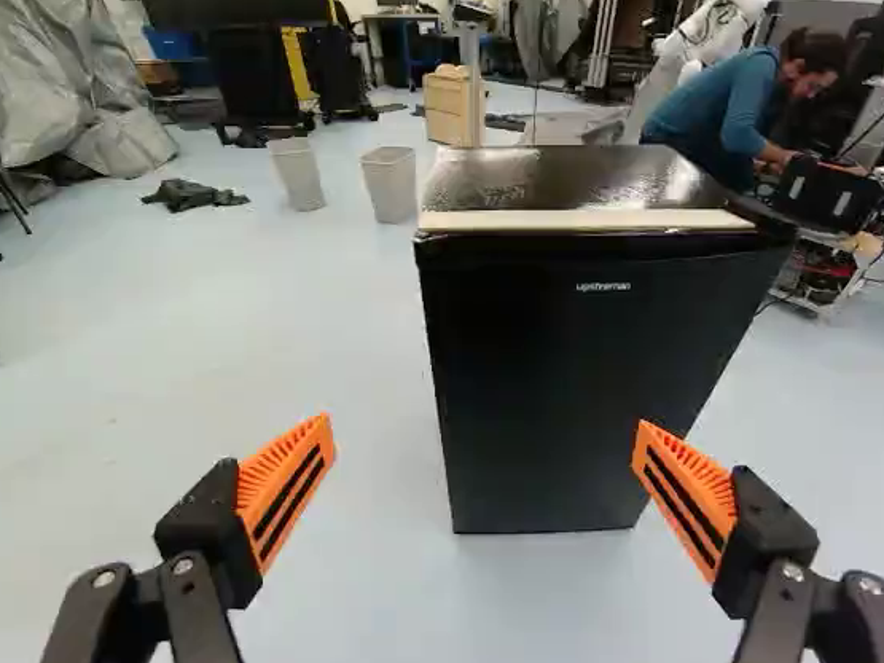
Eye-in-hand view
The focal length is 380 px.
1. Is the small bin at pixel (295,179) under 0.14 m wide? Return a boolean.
False
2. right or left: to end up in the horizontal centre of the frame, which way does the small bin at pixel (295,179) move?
Right
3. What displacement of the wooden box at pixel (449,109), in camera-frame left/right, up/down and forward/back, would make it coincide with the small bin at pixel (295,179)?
0.832 m to the left / 1.061 m down / 1.025 m back
